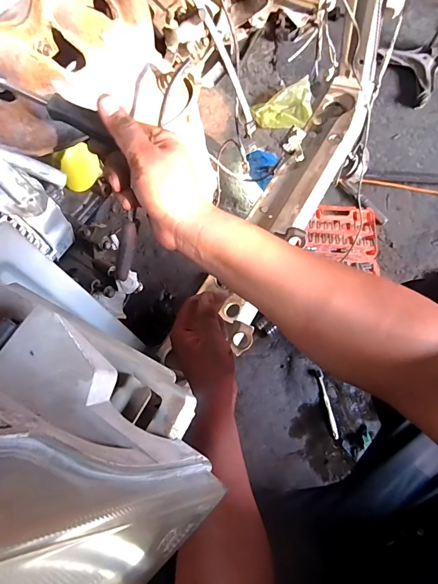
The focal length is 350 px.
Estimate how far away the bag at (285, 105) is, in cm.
141.3
